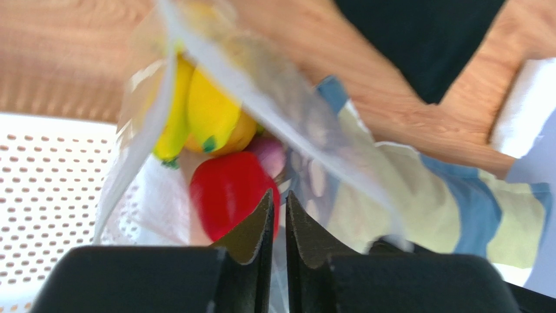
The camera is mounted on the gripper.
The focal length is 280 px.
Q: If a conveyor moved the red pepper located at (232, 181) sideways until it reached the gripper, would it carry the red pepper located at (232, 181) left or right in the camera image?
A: right
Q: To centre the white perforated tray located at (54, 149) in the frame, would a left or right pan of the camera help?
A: left
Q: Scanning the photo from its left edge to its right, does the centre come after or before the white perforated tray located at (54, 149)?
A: after
